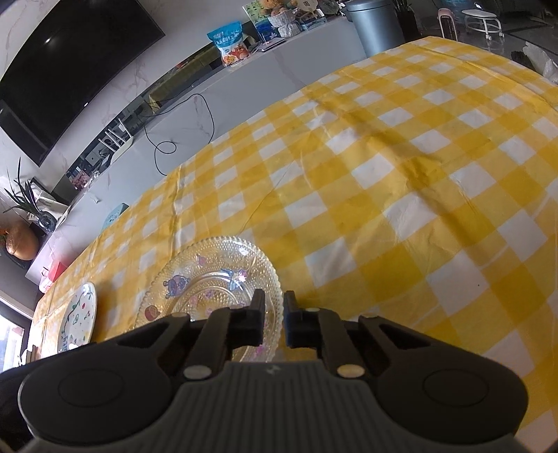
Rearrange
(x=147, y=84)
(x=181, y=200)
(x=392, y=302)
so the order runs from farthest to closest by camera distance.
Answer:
(x=147, y=84) → (x=181, y=200) → (x=392, y=302)

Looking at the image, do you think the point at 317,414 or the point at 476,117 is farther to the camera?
the point at 476,117

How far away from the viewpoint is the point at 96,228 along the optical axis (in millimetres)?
1458

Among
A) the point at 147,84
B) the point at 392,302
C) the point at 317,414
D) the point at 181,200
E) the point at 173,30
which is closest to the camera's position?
the point at 317,414

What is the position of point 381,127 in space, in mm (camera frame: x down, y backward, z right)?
(-105, -223, 104)

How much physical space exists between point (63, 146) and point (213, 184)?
1717 mm

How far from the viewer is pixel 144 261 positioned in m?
0.285

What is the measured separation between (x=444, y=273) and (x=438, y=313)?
0.079ft

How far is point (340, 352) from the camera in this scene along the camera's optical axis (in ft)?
0.213

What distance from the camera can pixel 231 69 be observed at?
1.150 meters

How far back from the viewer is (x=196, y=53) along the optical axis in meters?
1.197

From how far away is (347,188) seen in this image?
20.1cm

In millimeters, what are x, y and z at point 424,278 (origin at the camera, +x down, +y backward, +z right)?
(25, -133, 88)

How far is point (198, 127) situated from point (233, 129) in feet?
3.400

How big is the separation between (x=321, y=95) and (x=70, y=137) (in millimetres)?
1716

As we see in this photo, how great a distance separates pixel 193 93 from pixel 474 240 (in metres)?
1.396

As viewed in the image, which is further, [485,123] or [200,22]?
[200,22]

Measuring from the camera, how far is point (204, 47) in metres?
1.163

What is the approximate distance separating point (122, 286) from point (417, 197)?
12.76 inches

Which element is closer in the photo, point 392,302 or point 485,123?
point 392,302

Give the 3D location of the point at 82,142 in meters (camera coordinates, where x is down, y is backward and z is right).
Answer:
(-0.603, -1.289, -1.254)

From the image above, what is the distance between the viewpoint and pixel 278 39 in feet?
3.716

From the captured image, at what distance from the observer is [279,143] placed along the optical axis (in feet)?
0.939
